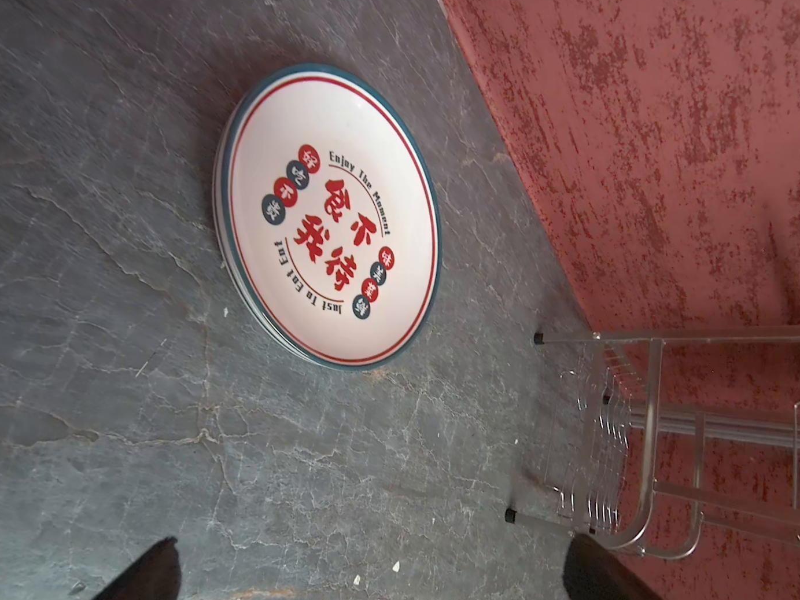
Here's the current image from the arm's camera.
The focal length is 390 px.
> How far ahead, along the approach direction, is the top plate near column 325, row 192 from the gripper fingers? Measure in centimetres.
24.3
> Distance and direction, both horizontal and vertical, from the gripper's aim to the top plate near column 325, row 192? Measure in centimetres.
left 3.6, up 4.6
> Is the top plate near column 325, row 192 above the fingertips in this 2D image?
yes
